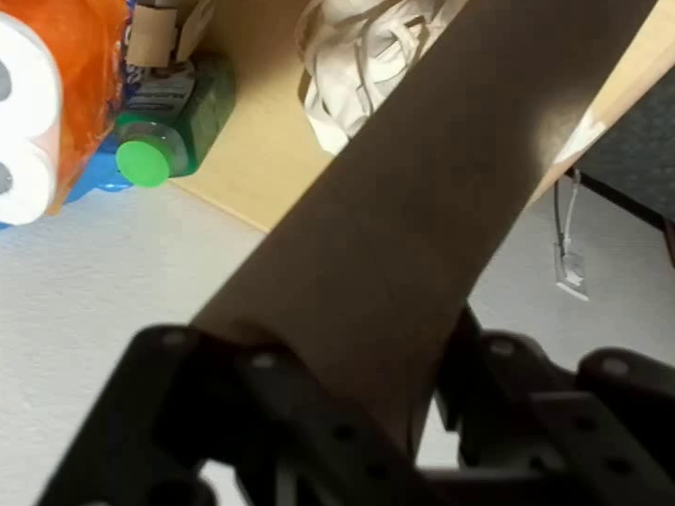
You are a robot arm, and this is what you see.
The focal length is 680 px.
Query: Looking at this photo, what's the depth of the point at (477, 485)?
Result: About 9 cm.
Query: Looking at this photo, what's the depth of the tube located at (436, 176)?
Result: About 15 cm.
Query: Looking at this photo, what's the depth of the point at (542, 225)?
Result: About 144 cm.
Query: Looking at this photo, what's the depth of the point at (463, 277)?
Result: About 14 cm.
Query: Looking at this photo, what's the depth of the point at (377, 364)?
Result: About 13 cm.
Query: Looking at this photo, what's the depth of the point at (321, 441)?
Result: About 10 cm.
